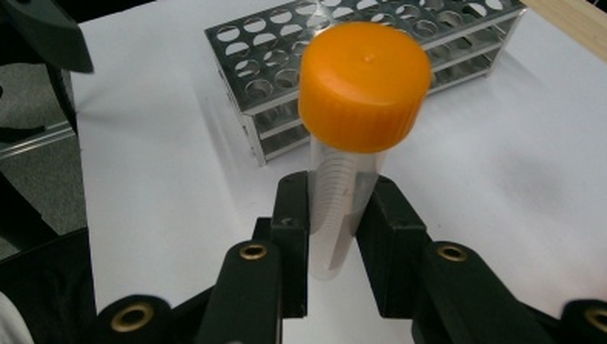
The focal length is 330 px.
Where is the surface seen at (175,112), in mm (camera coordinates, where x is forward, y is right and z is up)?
(332, -128, 59)

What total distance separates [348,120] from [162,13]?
45.8cm

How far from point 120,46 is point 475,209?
1.357 ft

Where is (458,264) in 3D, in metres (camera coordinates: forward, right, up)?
(0.062, 0.029, -0.017)

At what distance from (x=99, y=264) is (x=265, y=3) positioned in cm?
34.3

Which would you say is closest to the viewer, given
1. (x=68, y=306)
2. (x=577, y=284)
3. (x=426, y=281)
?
(x=426, y=281)

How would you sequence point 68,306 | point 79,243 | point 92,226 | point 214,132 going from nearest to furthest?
1. point 92,226
2. point 214,132
3. point 68,306
4. point 79,243

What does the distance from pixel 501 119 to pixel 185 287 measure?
0.999 ft

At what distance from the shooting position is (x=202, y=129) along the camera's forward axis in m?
0.319

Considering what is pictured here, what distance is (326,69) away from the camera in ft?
0.156

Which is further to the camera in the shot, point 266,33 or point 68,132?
point 68,132

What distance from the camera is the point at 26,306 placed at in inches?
13.32

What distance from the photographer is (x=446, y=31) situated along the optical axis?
0.260 m

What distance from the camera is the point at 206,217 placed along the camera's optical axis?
0.892 feet

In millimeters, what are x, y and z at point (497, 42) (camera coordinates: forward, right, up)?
(295, 170, 114)

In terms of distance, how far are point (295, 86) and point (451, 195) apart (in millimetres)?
150

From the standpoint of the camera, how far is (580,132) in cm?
29.1

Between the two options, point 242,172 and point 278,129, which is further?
point 242,172

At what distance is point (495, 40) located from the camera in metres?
0.295

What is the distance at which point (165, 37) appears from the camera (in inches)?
15.49

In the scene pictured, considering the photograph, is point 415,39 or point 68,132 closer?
point 415,39

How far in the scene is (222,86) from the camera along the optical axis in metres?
0.347

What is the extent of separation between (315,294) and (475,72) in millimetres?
252
